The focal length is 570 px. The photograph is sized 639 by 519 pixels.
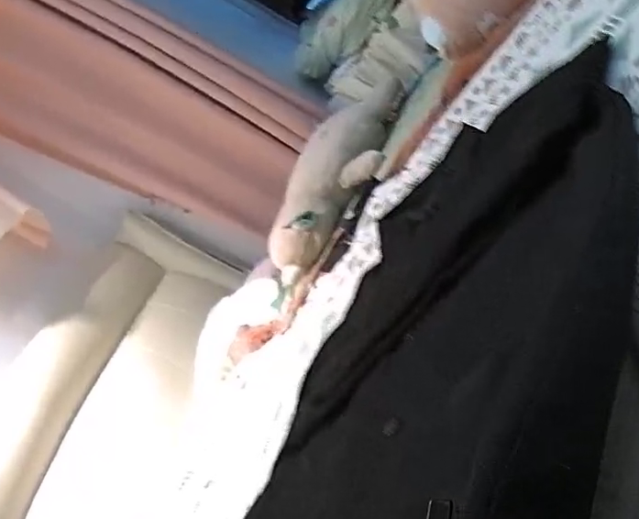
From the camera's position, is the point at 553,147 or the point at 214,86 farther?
the point at 214,86

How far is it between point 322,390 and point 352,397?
0.08 meters

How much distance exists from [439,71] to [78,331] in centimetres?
130.2

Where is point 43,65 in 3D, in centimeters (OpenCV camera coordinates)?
(-106.4, -75.3, 185.9)

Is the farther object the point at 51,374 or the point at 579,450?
the point at 51,374

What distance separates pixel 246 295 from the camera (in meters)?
1.70

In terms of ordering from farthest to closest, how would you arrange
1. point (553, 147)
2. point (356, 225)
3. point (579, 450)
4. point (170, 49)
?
point (170, 49), point (356, 225), point (553, 147), point (579, 450)

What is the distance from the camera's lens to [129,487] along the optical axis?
1336 millimetres

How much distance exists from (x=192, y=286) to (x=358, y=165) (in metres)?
0.88

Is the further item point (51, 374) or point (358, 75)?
point (358, 75)

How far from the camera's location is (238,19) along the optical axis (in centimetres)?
210.0

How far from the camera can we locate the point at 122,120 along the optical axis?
6.387ft

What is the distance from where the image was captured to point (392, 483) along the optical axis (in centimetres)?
31.9

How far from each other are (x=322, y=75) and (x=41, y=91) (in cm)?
107.2

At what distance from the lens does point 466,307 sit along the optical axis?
1.241 ft

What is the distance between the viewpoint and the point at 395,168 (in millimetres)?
1118

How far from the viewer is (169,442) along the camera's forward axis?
58.30 inches

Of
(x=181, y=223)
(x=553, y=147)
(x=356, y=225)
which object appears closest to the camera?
(x=553, y=147)

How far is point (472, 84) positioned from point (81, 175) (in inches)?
68.71

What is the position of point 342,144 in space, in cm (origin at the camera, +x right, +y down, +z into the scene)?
(5.2, -31.3, 152.9)

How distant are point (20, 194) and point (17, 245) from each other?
302mm

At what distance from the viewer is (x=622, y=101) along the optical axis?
337 mm

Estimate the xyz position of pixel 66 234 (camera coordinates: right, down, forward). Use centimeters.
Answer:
(-99.2, -13.8, 205.6)
